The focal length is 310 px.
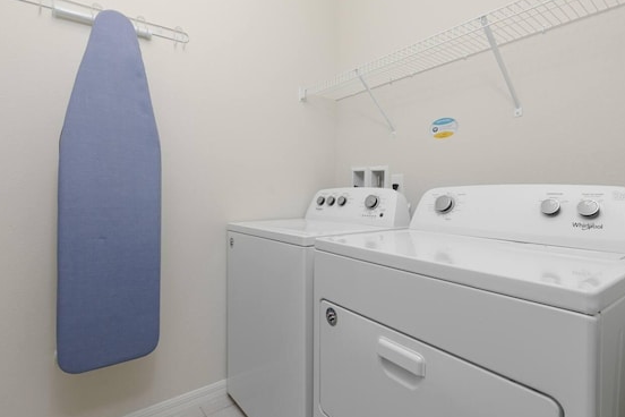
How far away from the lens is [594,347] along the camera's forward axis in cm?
50

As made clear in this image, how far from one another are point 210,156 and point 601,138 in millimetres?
1533

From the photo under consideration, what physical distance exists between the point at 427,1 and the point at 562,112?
828 millimetres

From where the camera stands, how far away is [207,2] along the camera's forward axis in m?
1.48

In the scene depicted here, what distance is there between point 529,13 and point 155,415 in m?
2.22

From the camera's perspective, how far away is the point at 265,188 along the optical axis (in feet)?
5.63

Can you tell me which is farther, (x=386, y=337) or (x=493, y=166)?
(x=493, y=166)

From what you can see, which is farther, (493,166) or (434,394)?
(493,166)

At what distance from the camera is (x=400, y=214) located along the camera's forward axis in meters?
1.39

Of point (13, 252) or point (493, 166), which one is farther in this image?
point (493, 166)

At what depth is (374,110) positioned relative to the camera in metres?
1.80

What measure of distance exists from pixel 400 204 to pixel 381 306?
689mm

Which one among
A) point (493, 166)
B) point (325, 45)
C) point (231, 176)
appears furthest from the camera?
point (325, 45)

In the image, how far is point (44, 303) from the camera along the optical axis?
45.1 inches

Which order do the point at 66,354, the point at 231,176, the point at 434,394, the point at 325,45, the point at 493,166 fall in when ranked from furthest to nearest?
1. the point at 325,45
2. the point at 231,176
3. the point at 493,166
4. the point at 66,354
5. the point at 434,394

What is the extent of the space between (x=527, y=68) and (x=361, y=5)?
1061 mm

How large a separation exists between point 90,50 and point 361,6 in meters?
1.48

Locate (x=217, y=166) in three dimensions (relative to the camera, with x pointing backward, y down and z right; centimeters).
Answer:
(-154, -22, -48)

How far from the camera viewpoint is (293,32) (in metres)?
1.81

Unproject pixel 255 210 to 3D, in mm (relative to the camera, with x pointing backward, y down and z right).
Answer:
(-1684, 6, -314)

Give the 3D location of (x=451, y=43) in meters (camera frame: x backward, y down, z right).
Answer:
(-1.37, -0.72, 0.60)

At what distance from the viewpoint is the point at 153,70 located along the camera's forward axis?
1.34 metres

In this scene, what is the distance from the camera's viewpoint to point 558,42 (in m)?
1.15
